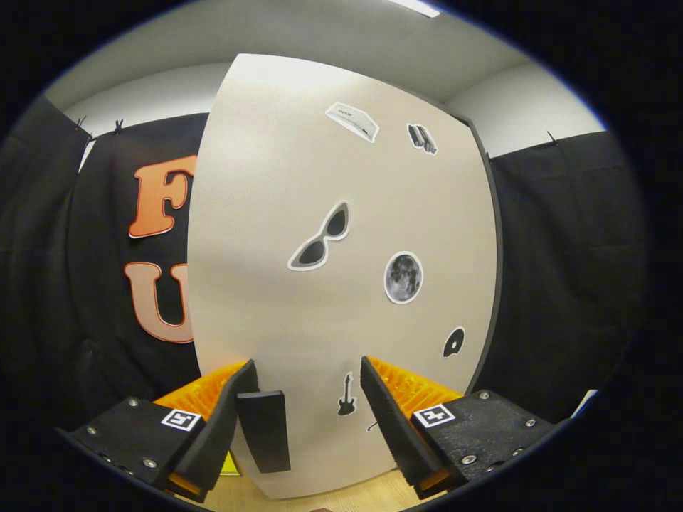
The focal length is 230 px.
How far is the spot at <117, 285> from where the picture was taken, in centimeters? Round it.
44cm

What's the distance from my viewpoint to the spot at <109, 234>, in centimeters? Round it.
44cm

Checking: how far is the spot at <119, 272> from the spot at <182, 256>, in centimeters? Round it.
23cm

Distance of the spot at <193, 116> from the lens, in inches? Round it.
23in

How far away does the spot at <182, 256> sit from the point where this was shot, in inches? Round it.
21in

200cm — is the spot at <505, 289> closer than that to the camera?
Yes

